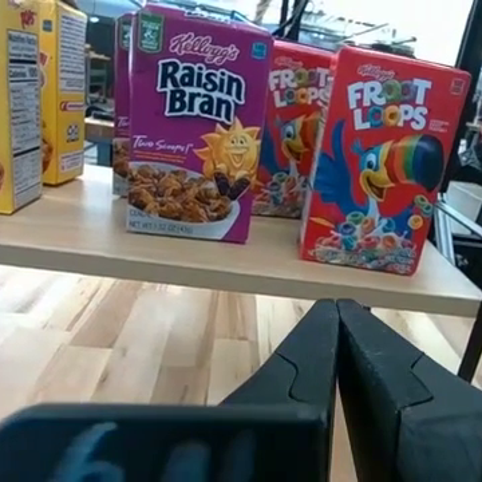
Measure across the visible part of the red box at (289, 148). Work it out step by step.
Actual size ≈ 12.6 cm
Edges: (280, 216), (304, 46)
Size in pixels = √((304 - 280)² + (216 - 46)²) = 172 px
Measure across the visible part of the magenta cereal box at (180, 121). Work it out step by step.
Actual size ≈ 7.3 cm
Edges: (130, 117), (260, 129)
Size in pixels = √((260 - 130)² + (129 - 117)²) = 131 px
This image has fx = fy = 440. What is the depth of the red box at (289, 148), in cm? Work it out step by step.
Depth = focal length · actual size / size in pixels = 440 · 12.6 / 172 = 32.2 cm
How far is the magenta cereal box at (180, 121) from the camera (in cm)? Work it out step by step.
Depth = focal length · actual size / size in pixels = 440 · 7.3 / 131 = 24.5 cm
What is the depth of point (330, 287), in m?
0.249
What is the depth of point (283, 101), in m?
0.318
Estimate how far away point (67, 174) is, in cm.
33.7
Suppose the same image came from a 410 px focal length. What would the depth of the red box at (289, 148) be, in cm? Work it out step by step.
Depth = focal length · actual size / size in pixels = 410 · 12.6 / 172 = 30.0 cm
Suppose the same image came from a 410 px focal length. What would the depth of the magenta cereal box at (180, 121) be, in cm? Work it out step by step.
Depth = focal length · actual size / size in pixels = 410 · 7.3 / 131 = 22.8 cm
